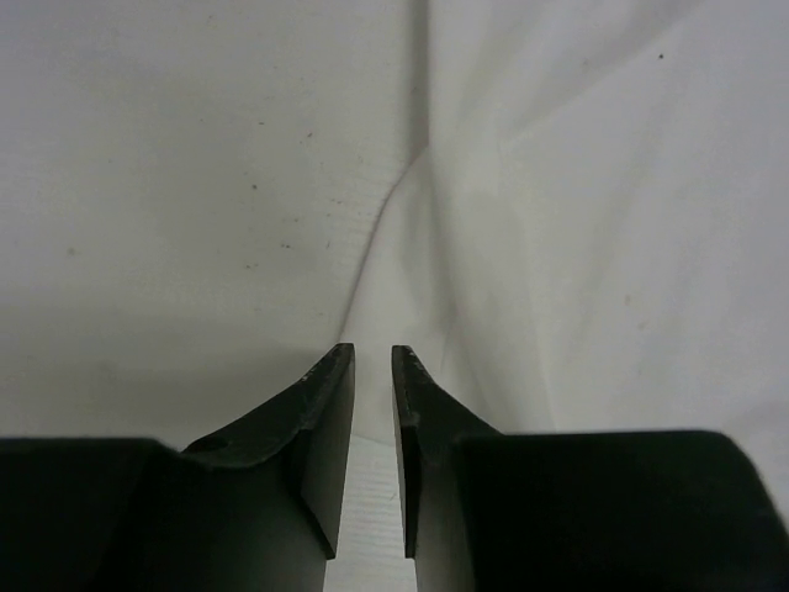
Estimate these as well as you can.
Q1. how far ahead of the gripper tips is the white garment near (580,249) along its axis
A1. ~0.063 m

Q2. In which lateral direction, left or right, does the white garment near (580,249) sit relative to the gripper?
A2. right

